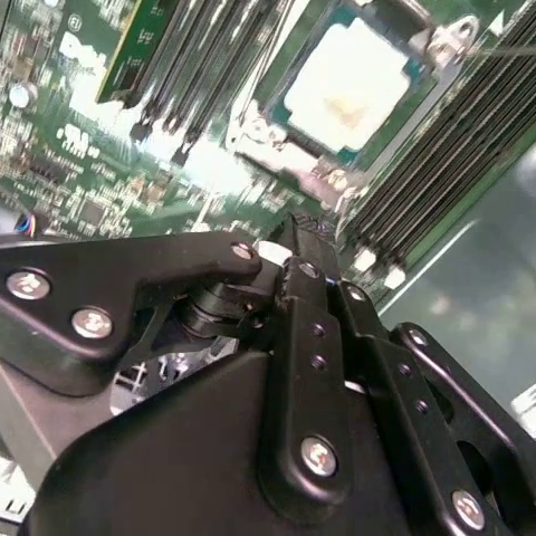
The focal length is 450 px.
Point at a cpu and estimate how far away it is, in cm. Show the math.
Position in the image: (347, 84)
Endpoints: (307, 59), (388, 116)
Span in pixels = √((388 − 307)² + (116 − 59)²) = 99 px
Physical span ≈ 4.3 cm
Depth = focal length × physical span ÷ span in pixels = 450 × 4.3 ÷ 99 = 19.5 cm
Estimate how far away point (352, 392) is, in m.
0.092
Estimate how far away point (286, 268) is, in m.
0.124
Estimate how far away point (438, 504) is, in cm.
6.4
